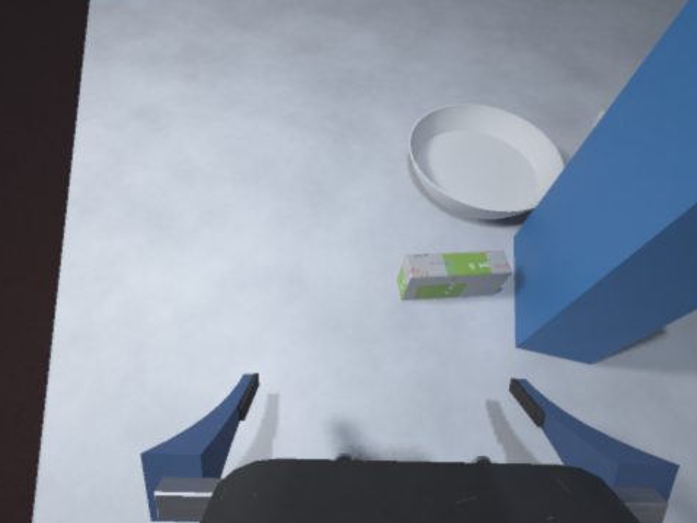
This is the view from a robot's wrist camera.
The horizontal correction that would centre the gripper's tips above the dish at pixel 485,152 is 20.2 centimeters.
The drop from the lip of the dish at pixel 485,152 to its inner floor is 1.7 centimeters.
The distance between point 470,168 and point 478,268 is 11.4 centimeters.
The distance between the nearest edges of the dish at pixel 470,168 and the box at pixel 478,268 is 3.6 centimeters.
